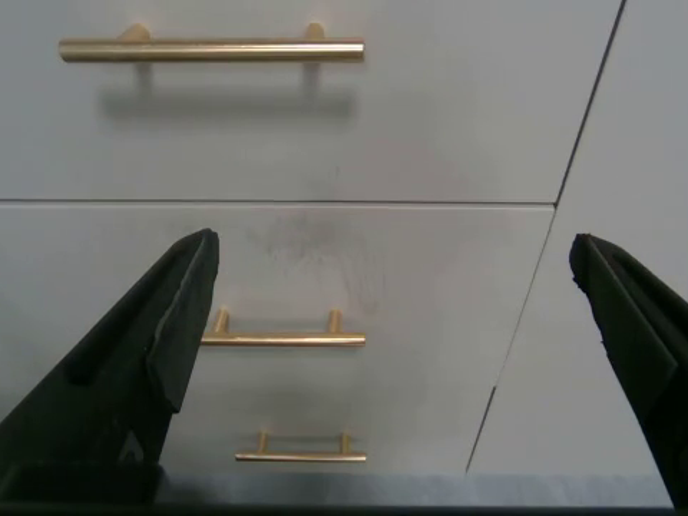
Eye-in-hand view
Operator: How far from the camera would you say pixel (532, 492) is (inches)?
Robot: 27.8 inches
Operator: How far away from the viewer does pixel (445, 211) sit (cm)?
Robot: 33.6 centimeters
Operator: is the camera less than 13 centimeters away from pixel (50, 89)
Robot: No
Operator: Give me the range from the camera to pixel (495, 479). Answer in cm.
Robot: 71.3 centimeters
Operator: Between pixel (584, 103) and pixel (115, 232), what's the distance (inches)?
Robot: 13.2 inches
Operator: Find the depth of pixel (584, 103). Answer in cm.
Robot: 27.7 centimeters
